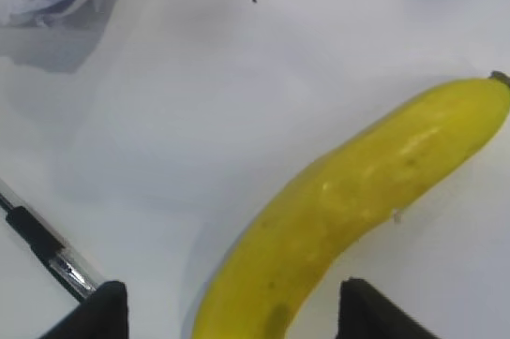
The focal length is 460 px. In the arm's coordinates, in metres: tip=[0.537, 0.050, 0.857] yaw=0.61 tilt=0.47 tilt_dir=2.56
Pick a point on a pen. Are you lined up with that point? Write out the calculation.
Pen: at (58, 257)
Spot straight below the gripper: (255, 287)
Error right in the picture ≈ -0.094 m
Error up in the picture ≈ 0.006 m
Picture right, in the arm's axes = (cos(yaw), sin(yaw)) = (cos(0.61), sin(0.61)) = (0.820, 0.573)
Picture up, in the arm's axes = (-sin(yaw), cos(yaw)) = (-0.573, 0.820)
Move = error right × picture right + error up × picture up = -0.094 × (0.820, 0.573) + 0.006 × (-0.573, 0.820) = (-0.081, -0.049) m
Target = tip + move = (0.537, 0.050) + (-0.081, -0.049) = (0.456, 0.001) m
Distance to move = √((-0.081)² + (-0.049)²) = 0.095 m
Lined up (within 0.02 m)? 0.095 ≥ 0.02, so no
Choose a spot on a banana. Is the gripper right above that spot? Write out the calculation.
Banana: at (372, 176)
Spot straight below the gripper: (255, 287)
Error right in the picture ≈ 0.042 m
Error up in the picture ≈ 0.040 m
Picture right, in the arm's axes = (cos(yaw), sin(yaw)) = (cos(0.61), sin(0.61)) = (0.820, 0.573)
Picture up, in the arm's axes = (-sin(yaw), cos(yaw)) = (-0.573, 0.820)
Move = error right × picture right + error up × picture up = 0.042 × (0.820, 0.573) + 0.040 × (-0.573, 0.820) = (0.012, 0.057) m
Target = tip + move = (0.537, 0.050) + (0.012, 0.057) = (0.549, 0.107) m
Distance to move = √(0.012² + 0.057²) = 0.058 m
Lined up (within 0.02 m)? 0.058 ≥ 0.02, so no
